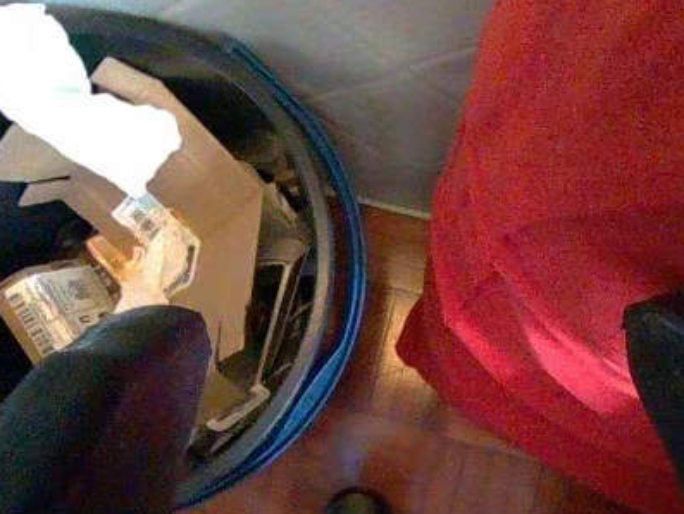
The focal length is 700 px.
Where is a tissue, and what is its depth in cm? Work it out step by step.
Pixel: (18, 54)
Opposite edges: (15, 122), (74, 52)
Size in pixels = sqrt((74 - 15)^2 + (122 - 52)^2) = 92 px
Real size: about 5.6 cm
Distance = focal length * real size / size in pixels = 700 * 5.6 / 92 = 42.6 cm
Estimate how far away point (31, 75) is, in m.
0.40
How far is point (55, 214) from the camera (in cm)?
54.4
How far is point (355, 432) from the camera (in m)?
0.63
